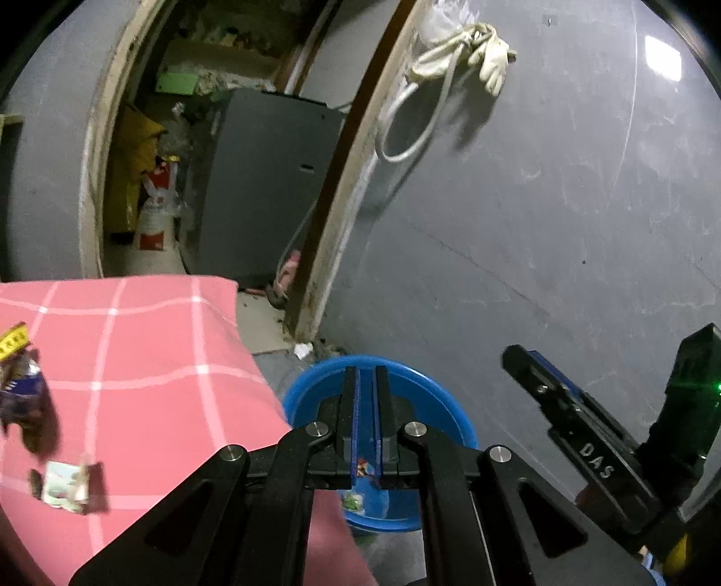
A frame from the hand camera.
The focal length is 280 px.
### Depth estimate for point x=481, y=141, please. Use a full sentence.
Along the camera's viewing axis, point x=481, y=141 is 57.6cm out.

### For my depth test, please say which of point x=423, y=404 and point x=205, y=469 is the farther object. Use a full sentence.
Of point x=423, y=404 and point x=205, y=469, the camera is farther from point x=423, y=404.

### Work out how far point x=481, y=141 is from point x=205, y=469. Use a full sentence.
distance from point x=481, y=141 to point x=205, y=469 is roughly 77.8cm

